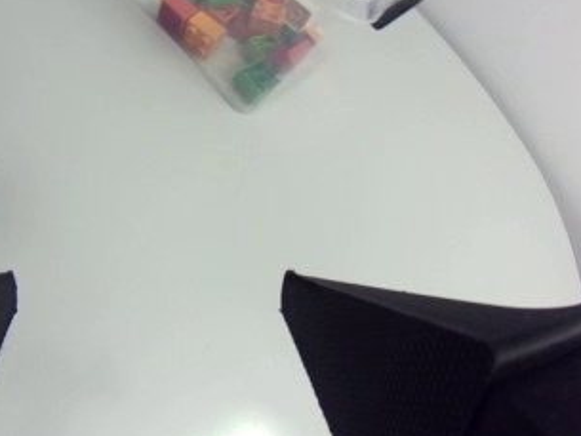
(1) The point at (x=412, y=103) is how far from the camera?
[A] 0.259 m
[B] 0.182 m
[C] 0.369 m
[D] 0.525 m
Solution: D
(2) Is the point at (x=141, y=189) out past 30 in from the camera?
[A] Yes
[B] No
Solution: B
